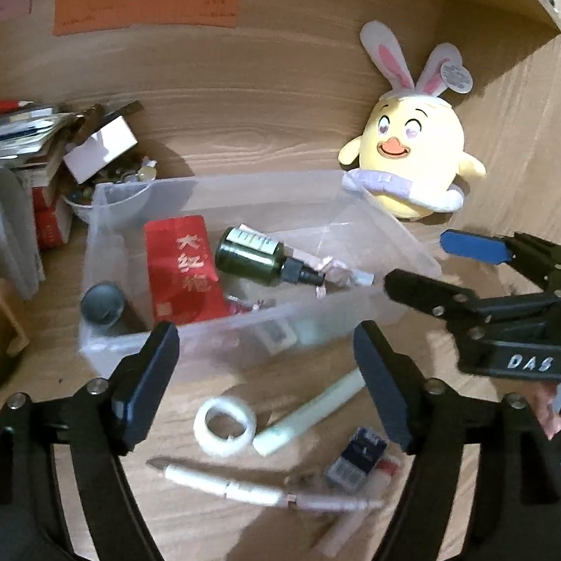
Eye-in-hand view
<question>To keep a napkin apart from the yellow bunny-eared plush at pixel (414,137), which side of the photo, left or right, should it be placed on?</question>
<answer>Left</answer>
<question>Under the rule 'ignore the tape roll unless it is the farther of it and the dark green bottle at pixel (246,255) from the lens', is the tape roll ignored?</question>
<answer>Yes</answer>
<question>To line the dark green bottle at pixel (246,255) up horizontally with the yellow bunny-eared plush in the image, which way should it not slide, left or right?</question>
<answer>Left</answer>
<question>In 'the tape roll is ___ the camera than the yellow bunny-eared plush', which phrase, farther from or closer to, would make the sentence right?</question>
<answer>Closer to</answer>
